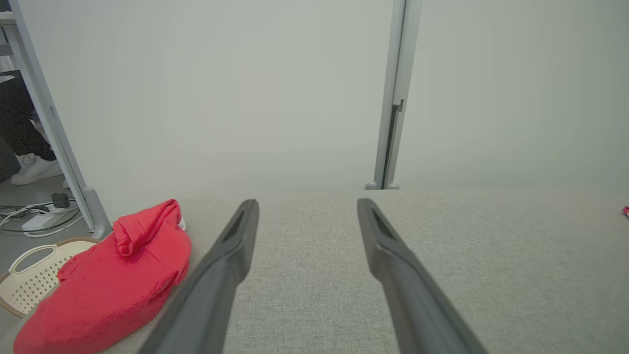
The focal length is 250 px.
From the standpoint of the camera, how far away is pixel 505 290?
0.851 feet

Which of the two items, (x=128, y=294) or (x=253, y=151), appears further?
(x=253, y=151)

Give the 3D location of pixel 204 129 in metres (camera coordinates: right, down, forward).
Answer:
(-0.331, -0.144, 0.752)

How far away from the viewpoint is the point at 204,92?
70.8 centimetres

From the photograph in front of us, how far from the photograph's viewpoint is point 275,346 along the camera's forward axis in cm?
21.4

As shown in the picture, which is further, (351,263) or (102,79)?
(102,79)

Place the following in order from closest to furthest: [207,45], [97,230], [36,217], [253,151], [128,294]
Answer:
[128,294]
[207,45]
[253,151]
[97,230]
[36,217]

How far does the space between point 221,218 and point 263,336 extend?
0.233m

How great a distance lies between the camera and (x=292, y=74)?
0.695m

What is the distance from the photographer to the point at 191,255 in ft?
1.061

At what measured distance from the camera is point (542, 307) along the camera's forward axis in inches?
9.45

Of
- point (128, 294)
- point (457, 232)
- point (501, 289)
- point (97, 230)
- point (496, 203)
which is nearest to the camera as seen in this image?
point (128, 294)

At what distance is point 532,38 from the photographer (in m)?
0.646

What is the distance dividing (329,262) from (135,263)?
216 mm

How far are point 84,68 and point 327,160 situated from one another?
73.7cm

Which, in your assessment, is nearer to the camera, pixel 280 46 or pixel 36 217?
pixel 280 46

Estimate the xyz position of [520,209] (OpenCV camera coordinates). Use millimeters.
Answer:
(356, 56, 421)

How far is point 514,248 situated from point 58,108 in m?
1.144

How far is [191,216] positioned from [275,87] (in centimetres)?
44.0

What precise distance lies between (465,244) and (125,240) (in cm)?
42.0

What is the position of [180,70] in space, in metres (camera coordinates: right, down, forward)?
(-0.368, -0.291, 0.684)

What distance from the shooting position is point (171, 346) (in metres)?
0.048

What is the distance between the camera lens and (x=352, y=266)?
29.7cm
